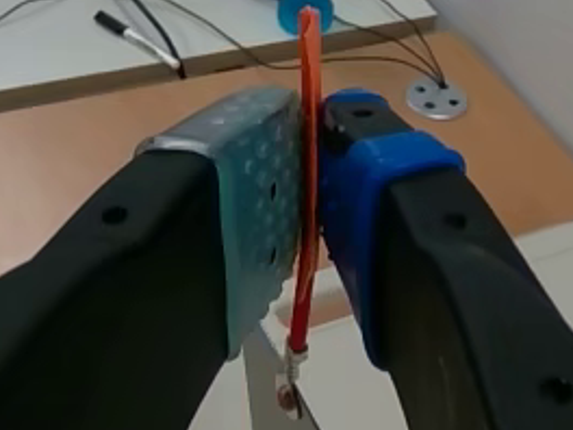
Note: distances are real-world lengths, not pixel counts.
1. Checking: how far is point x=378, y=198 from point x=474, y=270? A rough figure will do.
I'd say 2 cm.
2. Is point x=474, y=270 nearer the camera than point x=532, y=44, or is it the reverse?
Point x=474, y=270 is closer to the camera.
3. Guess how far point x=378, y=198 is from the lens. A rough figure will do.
Estimated at 10 cm.
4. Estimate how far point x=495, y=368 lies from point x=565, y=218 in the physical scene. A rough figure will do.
~84 cm
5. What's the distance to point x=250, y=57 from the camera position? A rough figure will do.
Its depth is about 101 cm.
